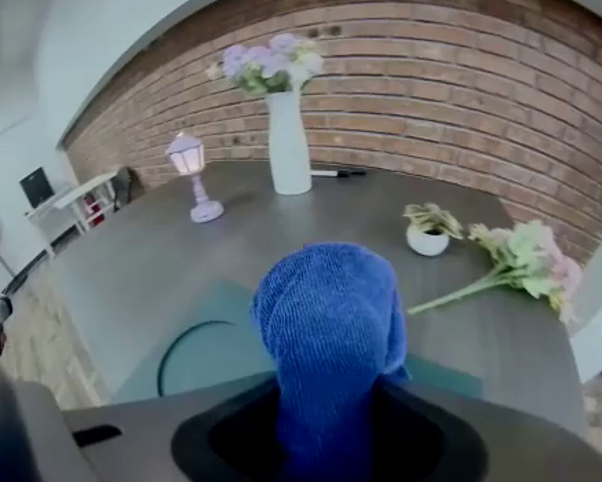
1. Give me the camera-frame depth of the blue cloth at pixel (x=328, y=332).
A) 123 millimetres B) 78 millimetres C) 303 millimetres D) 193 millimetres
B
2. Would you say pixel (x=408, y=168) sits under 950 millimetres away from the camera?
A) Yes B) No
A
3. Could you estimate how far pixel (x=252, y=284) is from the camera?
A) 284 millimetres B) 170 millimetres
A
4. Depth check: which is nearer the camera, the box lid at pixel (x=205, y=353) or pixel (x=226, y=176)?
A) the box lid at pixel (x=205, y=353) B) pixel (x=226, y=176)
A
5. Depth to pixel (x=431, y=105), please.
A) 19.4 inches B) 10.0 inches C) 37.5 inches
A
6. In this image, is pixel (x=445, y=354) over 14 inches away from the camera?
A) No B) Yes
A
